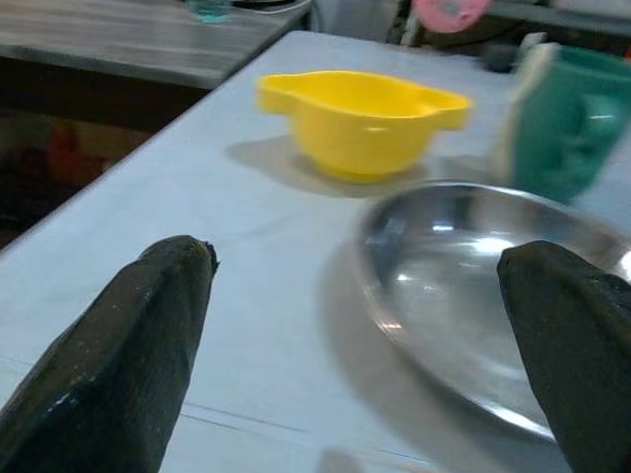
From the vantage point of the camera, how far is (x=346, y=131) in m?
0.27

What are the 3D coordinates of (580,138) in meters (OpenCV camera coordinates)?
(0.160, -0.059, 0.263)

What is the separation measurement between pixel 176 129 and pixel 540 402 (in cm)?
31.5

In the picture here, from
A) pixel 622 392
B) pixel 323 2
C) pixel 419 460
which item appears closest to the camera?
pixel 622 392

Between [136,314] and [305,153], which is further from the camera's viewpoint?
[305,153]

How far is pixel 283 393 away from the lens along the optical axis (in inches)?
6.56

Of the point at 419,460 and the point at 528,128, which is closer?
the point at 419,460

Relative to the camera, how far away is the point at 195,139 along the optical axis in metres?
0.33

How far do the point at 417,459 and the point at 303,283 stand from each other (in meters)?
0.09

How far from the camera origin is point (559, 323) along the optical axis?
0.08 meters

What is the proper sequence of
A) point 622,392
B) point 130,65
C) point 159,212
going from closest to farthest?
point 622,392
point 159,212
point 130,65

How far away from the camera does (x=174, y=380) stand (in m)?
0.08

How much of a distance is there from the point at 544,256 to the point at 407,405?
0.10 meters

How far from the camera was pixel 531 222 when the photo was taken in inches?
9.73

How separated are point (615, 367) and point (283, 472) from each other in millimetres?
112

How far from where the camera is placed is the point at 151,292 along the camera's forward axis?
69 millimetres

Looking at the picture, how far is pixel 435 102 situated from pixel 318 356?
22.3 cm

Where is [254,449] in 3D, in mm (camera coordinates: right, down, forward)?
(-20, 72, 148)

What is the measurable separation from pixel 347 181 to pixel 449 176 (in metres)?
0.09

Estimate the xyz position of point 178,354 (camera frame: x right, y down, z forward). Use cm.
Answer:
(-2.5, 2.1, 7.9)

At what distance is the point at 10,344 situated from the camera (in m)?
0.17

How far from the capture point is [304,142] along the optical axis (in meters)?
0.30
